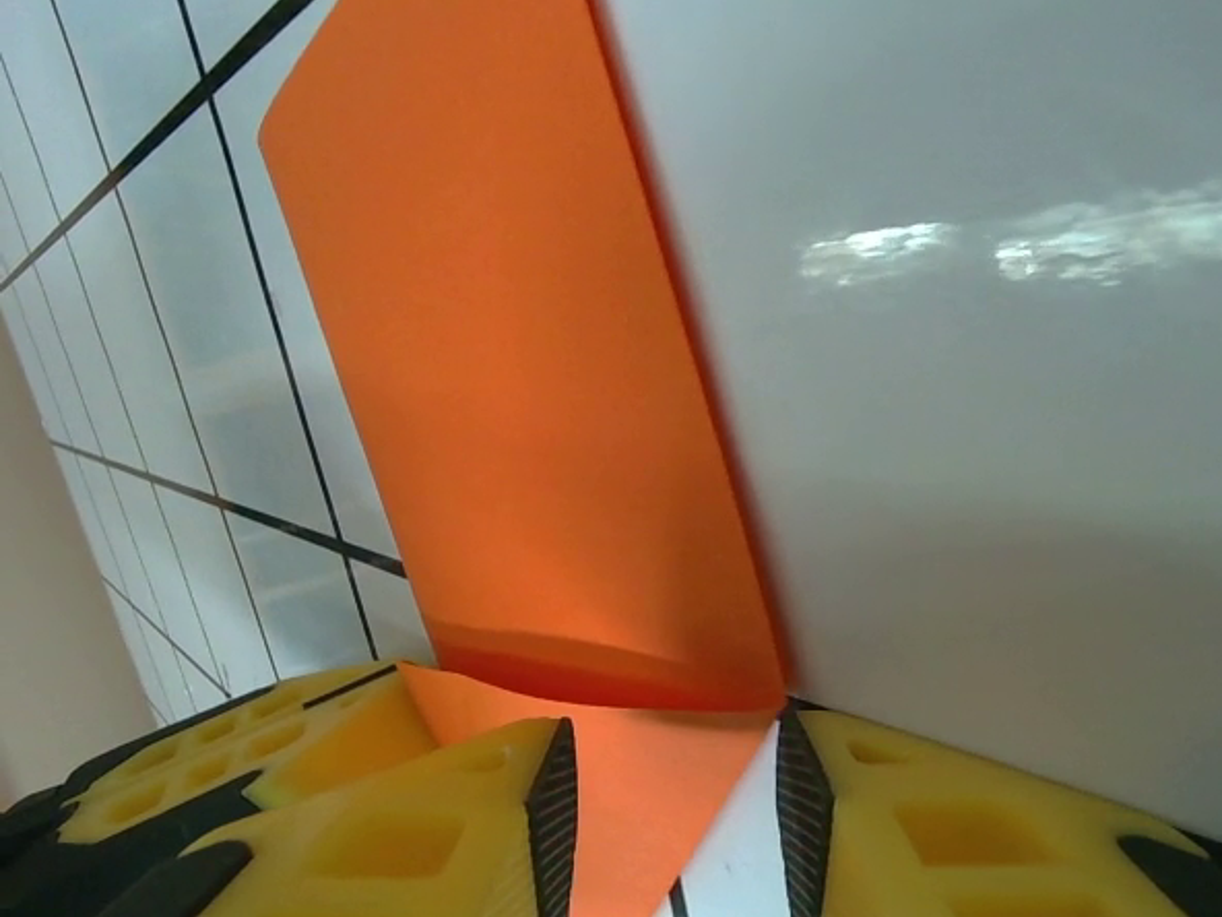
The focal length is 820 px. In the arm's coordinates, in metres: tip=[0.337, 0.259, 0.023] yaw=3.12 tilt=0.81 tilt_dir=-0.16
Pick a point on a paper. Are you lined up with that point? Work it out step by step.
Paper: pixel (519, 366)
Spot straight below the gripper: (734, 716)
Gap right in the picture ≈ -0.038 m
Gap up in the picture ≈ 0.038 m
Picture right, in the arm's axes = (cos(yaw), sin(yaw)) = (cos(3.12), sin(3.12)) = (-1.000, 0.022)
Picture up, in the arm's axes = (-sin(yaw), cos(yaw)) = (-0.022, -1.000)
Move = gap right × picture right + gap up × picture up = -0.038 × (-1.000, 0.022) + 0.038 × (-0.022, -1.000) = (0.037, -0.039) m
Goal = tip + move = (0.337, 0.259) + (0.037, -0.039) = (0.374, 0.220) m
Length of the move = √(0.037² + (-0.039)²) = 0.054 m
Lined up (within 0.02 m)? 0.054 ≥ 0.02, so no
